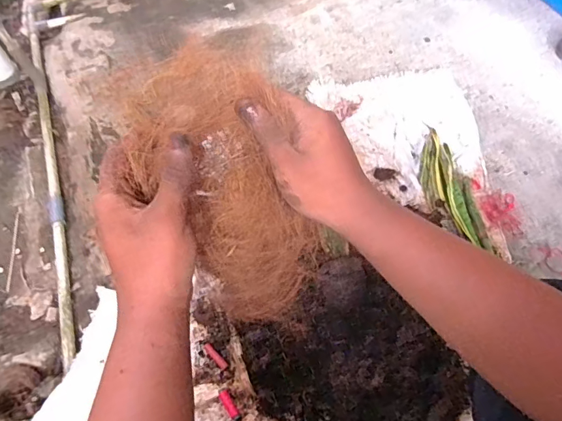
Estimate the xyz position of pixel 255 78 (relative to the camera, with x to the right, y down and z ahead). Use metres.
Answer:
(-0.019, -0.104, 0.342)

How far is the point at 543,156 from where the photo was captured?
932 millimetres

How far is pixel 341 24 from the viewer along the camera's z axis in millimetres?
1224

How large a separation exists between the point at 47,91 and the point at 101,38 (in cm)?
22.5

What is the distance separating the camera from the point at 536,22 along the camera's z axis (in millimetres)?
1161

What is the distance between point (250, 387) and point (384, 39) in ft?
3.119

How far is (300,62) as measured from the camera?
116.5 cm

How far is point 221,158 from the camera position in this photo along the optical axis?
1.185ft

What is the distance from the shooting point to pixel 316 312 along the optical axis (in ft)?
2.475

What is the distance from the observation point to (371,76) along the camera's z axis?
1104 mm

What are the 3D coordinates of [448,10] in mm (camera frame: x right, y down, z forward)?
(487, -580, 1219)

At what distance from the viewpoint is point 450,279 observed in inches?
13.31

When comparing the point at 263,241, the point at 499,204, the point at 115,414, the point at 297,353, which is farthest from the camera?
the point at 499,204

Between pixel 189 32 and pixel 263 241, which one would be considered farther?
pixel 189 32

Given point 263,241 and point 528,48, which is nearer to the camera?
point 263,241

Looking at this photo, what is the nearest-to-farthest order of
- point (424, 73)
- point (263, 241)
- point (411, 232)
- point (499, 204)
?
1. point (411, 232)
2. point (263, 241)
3. point (499, 204)
4. point (424, 73)

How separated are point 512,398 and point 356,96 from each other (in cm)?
86.0

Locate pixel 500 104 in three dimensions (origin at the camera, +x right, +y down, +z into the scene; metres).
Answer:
(0.541, -0.261, 1.023)

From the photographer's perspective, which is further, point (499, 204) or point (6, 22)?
point (6, 22)

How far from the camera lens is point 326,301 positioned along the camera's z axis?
0.753m

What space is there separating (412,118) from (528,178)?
0.969 feet

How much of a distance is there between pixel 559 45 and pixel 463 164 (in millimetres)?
465

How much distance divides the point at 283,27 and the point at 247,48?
0.128 metres
